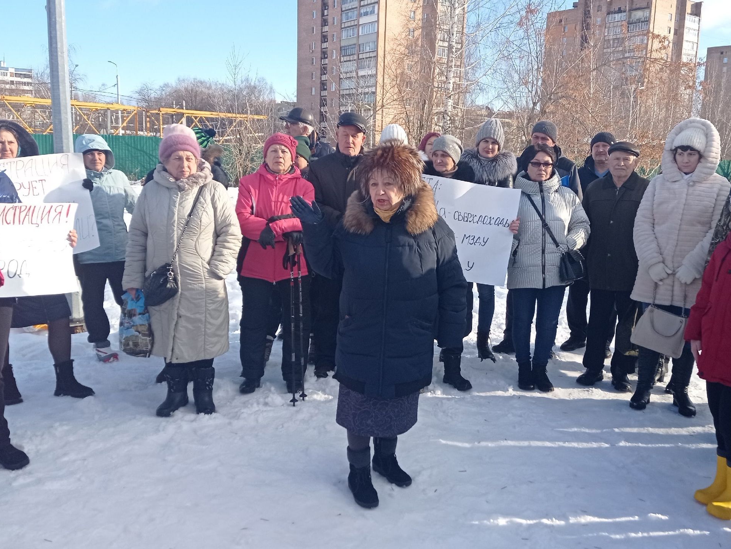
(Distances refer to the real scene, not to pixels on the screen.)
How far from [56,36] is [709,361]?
694 centimetres

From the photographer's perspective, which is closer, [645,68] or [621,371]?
[621,371]

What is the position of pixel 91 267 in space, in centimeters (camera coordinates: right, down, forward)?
(-272, -7, 537)

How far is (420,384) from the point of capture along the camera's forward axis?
10.4ft

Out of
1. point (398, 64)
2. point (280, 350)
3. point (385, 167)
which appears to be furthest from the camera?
point (398, 64)

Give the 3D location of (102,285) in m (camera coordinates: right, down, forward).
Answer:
(-2.66, 0.11, 5.47)

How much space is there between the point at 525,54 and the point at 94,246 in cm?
1406

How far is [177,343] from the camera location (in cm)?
412

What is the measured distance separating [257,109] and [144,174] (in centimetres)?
758

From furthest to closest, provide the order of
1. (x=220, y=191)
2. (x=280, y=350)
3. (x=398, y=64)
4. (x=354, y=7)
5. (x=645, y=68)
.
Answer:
(x=354, y=7), (x=645, y=68), (x=398, y=64), (x=280, y=350), (x=220, y=191)

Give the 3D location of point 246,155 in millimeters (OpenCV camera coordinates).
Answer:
(-4276, -4261, 19433)

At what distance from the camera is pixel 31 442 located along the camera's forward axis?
375 cm

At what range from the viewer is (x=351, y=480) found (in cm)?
327

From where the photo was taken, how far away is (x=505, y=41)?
1500 cm

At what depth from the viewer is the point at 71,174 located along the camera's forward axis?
4741mm

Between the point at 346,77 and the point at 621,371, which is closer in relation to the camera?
the point at 621,371

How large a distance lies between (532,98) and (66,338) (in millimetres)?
14384

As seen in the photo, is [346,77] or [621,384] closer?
[621,384]

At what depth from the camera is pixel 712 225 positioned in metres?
4.18

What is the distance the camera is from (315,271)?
328 cm

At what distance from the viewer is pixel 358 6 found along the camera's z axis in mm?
66567

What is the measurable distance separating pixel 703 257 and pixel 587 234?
1.07 metres

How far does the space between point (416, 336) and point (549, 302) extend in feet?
7.42
